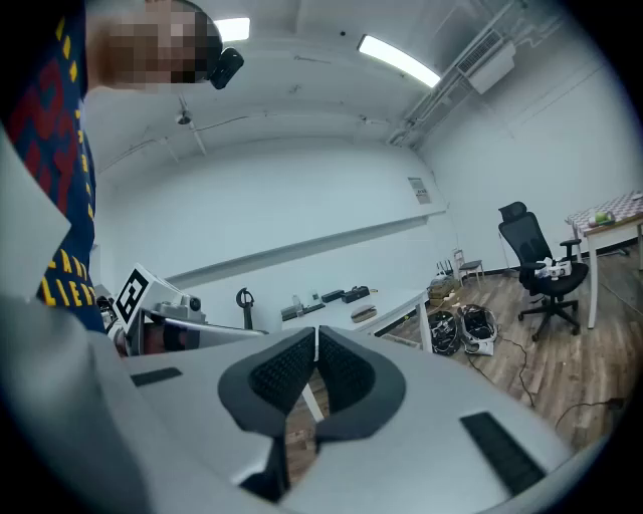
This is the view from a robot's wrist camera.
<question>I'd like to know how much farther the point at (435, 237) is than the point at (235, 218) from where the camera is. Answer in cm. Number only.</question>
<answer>86</answer>
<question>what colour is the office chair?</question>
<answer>black</answer>
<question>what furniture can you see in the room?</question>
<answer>a white table, an office chair, a table with a checkered top and a small chair at the back</answer>
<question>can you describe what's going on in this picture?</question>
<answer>it's a wide fisheye view from a gripper, with its dark jaws in the middle, looking out over a white-walled room with a wood-look floor. someone with a blurred face stands close on the left, and there's a white table with a few things on it by the back wall. over on the right there's an office chair and another table with a checkered top.</answer>
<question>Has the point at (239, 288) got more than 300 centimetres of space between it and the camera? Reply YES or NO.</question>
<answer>NO</answer>
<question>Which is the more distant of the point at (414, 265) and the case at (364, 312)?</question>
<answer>point at (414, 265)</answer>
